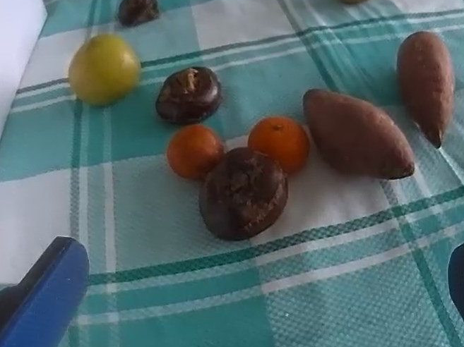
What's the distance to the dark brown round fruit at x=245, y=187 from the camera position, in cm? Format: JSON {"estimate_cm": 21.8}
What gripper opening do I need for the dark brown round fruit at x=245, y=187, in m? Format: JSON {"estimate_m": 0.049}
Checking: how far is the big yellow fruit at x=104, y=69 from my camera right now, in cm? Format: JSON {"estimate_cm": 28.1}
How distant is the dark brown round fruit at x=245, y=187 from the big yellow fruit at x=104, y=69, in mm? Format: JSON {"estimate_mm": 136}
